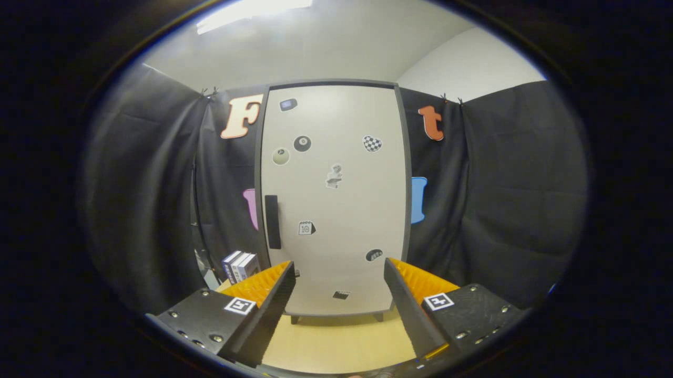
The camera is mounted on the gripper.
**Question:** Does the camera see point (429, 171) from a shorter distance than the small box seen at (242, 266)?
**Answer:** No

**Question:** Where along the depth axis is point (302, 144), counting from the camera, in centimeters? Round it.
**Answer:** 39 cm or so.

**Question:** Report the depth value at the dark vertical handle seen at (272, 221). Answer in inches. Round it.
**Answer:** 15 in from the camera.

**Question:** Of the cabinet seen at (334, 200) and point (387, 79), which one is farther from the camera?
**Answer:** That's point (387, 79).

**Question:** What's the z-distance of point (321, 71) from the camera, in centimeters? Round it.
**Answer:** Its depth is about 169 cm.

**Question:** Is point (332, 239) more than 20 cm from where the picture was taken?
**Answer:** Yes

